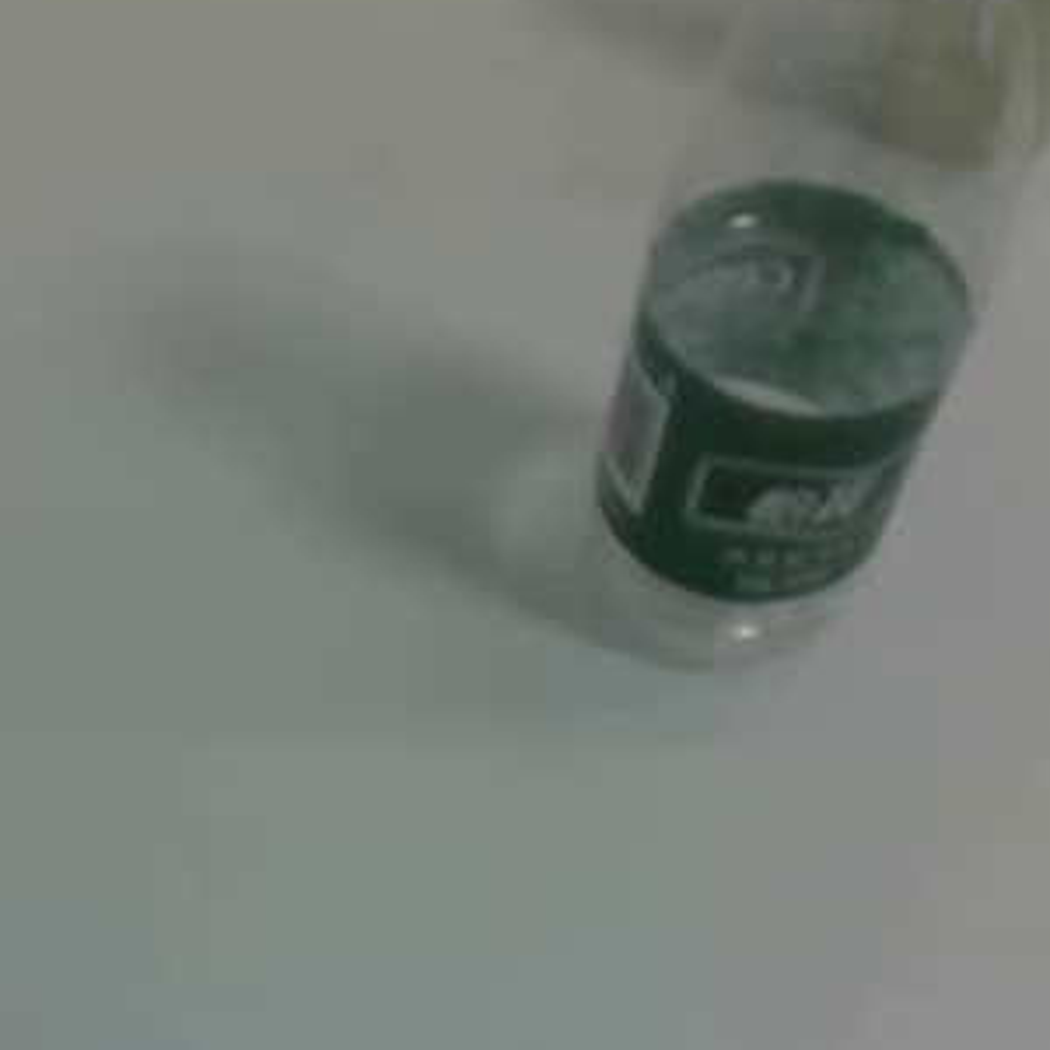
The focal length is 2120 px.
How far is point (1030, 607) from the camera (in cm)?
41.7
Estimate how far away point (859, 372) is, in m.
0.332
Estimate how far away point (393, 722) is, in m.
0.390
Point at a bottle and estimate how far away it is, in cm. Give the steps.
Position in the image: (845, 183)
Endpoints: (652, 246), (967, 338)
Apparent size = sqrt((967 - 652)**2 + (338 - 246)**2) = 328 px
True size ~ 5.1 cm
Distance from the camera = focal length * true size / apparent size = 2120 * 5.1 / 328 = 33.0 cm
